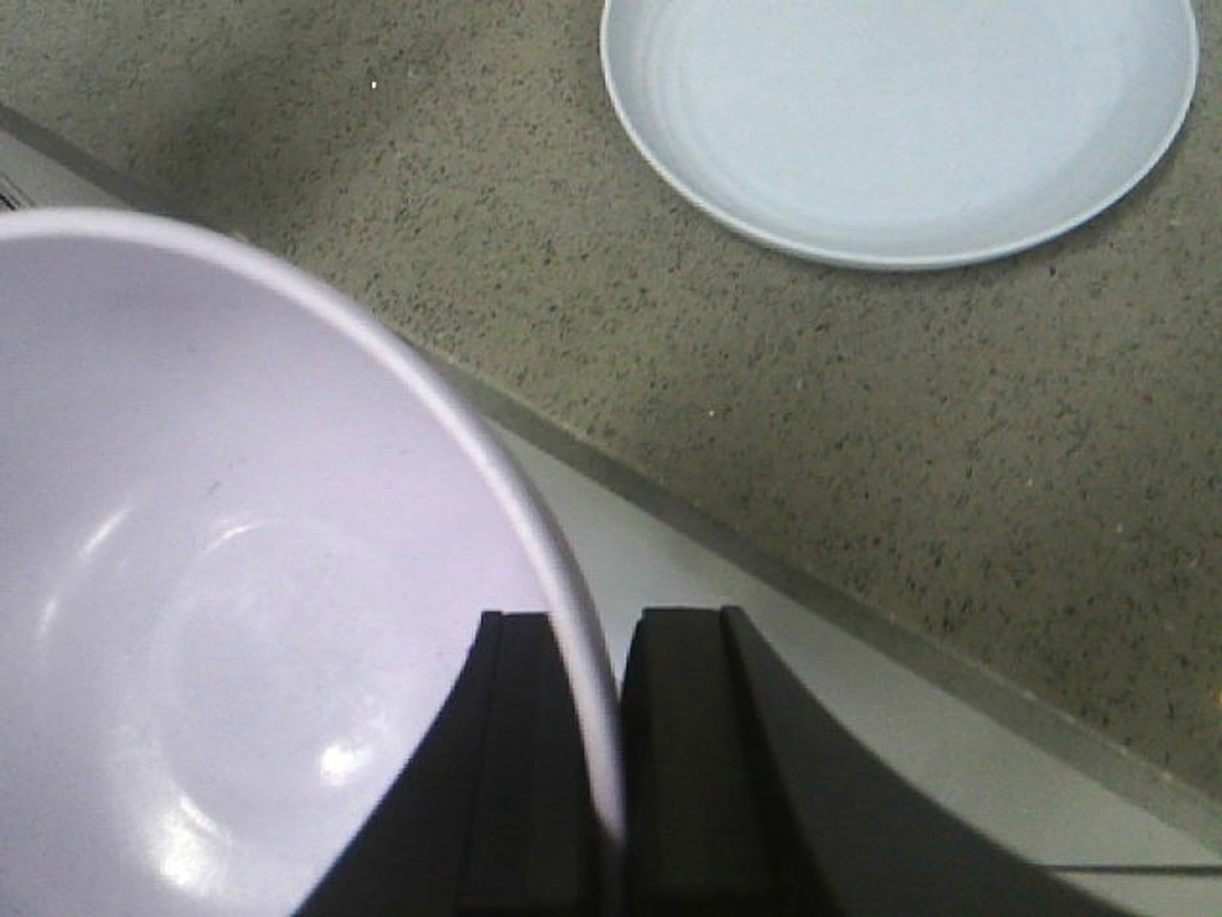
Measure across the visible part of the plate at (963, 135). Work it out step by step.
Actual size ≈ 20.2 cm
Edge pixels: (627, 135), (1177, 135)
Size in pixels = 1177 - 627 = 550 px
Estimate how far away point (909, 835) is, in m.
0.070
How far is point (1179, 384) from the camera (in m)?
0.334
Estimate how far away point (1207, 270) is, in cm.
35.5
